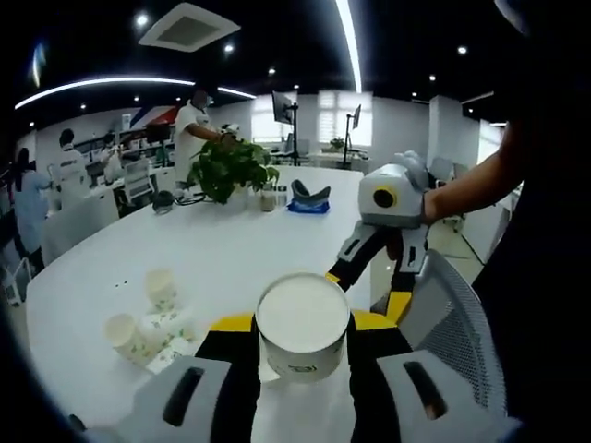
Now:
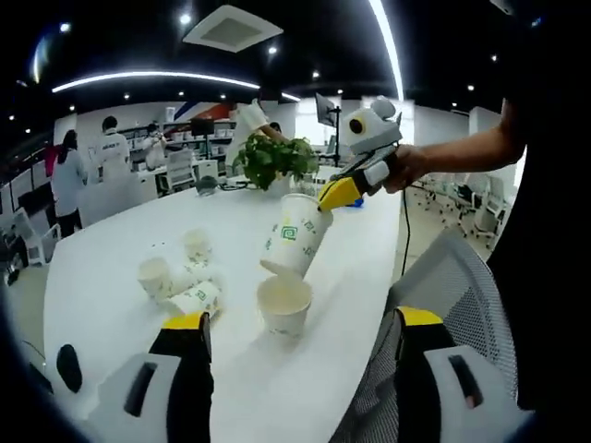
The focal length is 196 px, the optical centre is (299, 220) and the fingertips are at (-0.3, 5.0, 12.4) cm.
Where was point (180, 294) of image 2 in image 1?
[156, 359]
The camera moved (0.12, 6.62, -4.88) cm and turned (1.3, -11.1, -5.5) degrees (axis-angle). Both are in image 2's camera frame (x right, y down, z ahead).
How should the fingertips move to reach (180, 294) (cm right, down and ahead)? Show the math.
Same point in image 1: (156, 359)
Lens distortion: too large to triangulate
Depth by eye ~ 24.6 cm
Right of the camera ~ -18.5 cm
Down from the camera ~ 11.5 cm
Offset = (right, down, depth) - fingertips = (-18.5, 11.5, 24.6) - (-0.3, 5.0, 12.4) = (-18.2, 6.5, 12.2) cm
Would closing now pinch that exact spot? no
